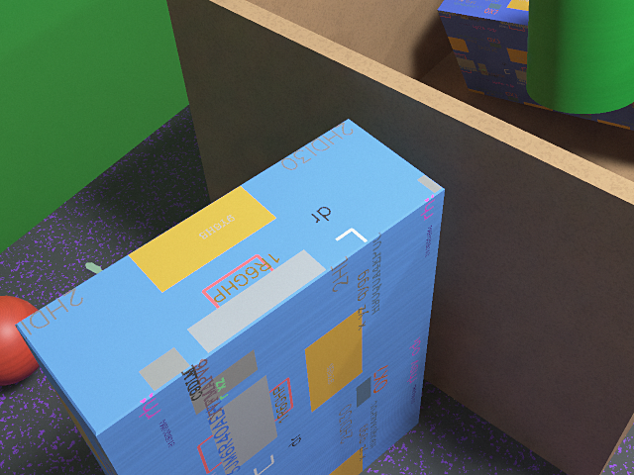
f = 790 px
In this picture, how far from the camera is the point at (251, 220)?
Answer:
31.8 centimetres
In this picture, how far from the camera is the box at (259, 324)?
Answer:
28.9 centimetres
In this picture, how far from the camera is the point at (514, 89)?
Answer:
63.2 centimetres
In this picture, how far from the camera is the point at (527, 86)?
Answer:
50.9 centimetres
In this picture, how far from the camera is the point at (341, 353)?
Answer:
35.2 centimetres
In this picture, how far from the camera is the point at (624, 165)?
Answer:
61.4 centimetres
From the camera, how far is the point at (581, 88)?
Answer:
47.3 centimetres
Camera-to-point at (287, 12) range?
Answer:
49.9 centimetres
